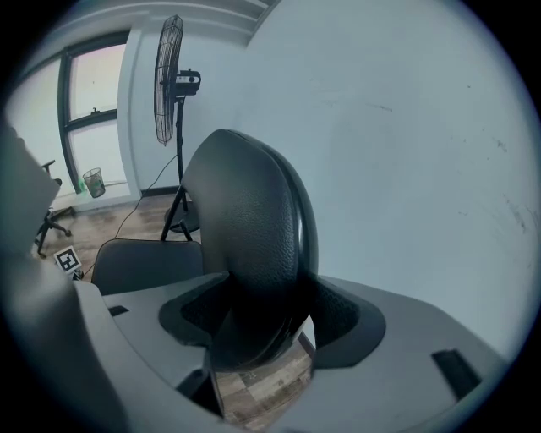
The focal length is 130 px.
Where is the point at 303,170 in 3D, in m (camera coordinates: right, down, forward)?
(0.119, -0.160, 0.435)

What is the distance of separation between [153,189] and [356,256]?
1.740 meters

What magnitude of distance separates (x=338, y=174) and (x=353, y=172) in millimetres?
46

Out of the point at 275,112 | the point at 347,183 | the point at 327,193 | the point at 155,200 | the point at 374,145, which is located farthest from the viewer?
the point at 155,200

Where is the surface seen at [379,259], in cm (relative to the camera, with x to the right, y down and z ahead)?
(27.6, 11.1, 25.5)

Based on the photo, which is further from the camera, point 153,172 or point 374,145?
point 153,172

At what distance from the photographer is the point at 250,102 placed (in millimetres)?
684

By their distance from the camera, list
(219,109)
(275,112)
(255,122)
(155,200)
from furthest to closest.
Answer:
1. (155,200)
2. (219,109)
3. (255,122)
4. (275,112)

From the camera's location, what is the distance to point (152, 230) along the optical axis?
0.846 m

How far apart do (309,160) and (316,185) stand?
0.301ft

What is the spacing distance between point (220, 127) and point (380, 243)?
4.676 feet

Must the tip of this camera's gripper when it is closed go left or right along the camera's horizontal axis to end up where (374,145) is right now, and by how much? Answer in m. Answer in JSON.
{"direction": "right", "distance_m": 0.259}

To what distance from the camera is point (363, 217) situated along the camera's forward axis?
0.286 m

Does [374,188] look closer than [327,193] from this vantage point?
Yes

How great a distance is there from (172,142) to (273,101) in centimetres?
103.8

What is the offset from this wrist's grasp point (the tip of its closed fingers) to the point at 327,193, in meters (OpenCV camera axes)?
(0.184, -0.120, 0.261)

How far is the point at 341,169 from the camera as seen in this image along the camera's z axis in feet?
1.046

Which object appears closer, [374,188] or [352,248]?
[374,188]

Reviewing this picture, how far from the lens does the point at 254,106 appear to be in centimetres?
65.6

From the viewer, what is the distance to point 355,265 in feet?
1.015

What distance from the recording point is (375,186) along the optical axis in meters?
0.250

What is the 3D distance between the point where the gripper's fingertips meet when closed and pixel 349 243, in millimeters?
320

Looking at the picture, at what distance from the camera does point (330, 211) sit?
0.369 m

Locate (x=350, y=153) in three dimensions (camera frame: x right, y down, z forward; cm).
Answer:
(21.5, -16.5, 28.8)

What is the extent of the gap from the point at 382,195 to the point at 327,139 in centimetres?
22.6

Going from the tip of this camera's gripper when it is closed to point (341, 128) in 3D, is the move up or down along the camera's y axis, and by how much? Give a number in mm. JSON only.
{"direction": "up", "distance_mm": 298}

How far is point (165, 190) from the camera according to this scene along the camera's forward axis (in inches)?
45.98
